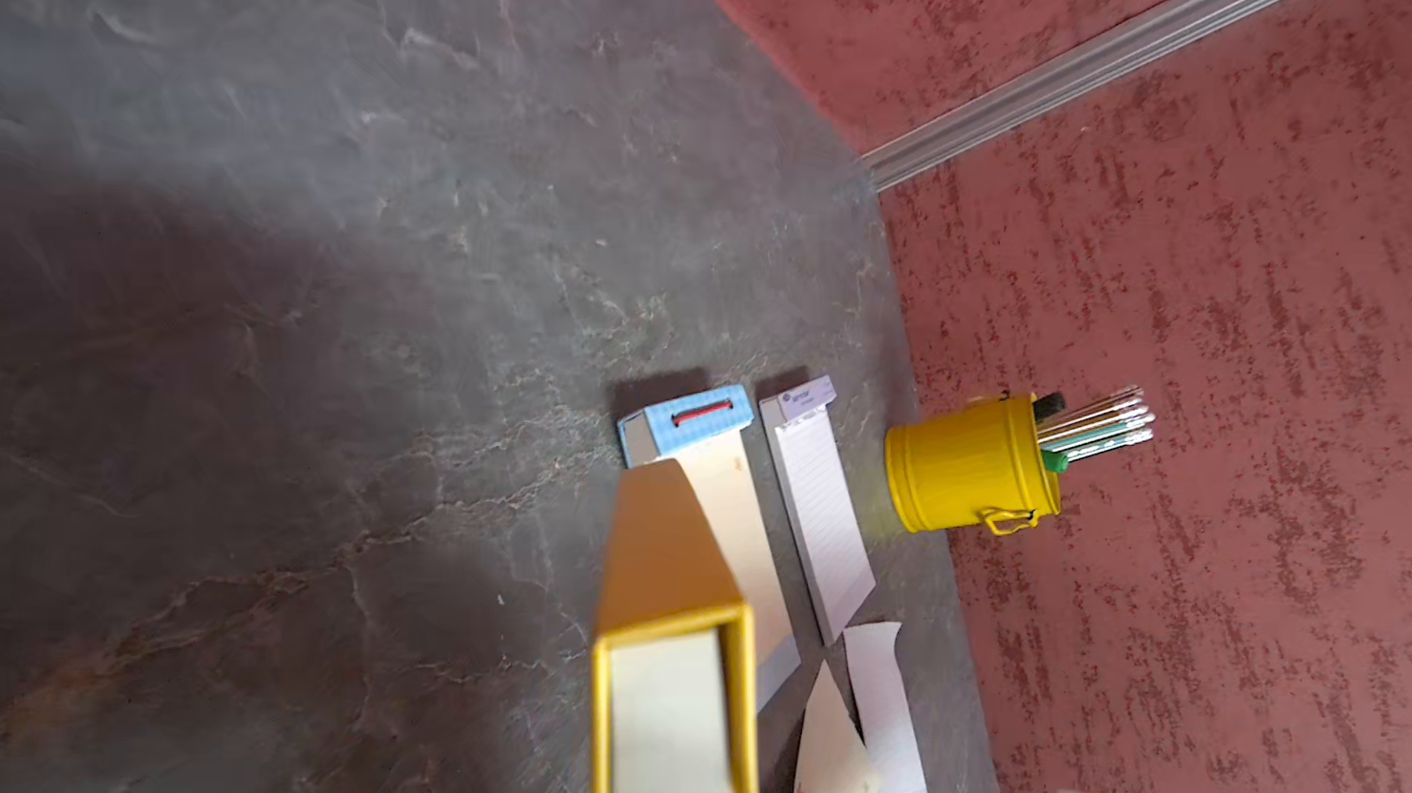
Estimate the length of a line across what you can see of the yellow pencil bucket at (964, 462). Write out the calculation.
Actual size ≈ 8.9 cm
Opposite edges: (954, 414), (984, 523)
Apparent size = √((984 - 954)² + (523 - 414)²) = 113 px
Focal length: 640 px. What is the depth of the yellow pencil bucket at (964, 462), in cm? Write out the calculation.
Distance = focal length · actual size / apparent size = 640 · 8.9 / 113 = 50.4 cm
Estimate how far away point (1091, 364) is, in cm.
66.3
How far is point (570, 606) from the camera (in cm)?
23.2
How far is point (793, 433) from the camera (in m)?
0.40
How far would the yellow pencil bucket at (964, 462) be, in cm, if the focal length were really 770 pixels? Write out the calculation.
Distance = focal length · actual size / apparent size = 770 · 8.9 / 113 = 60.6 cm
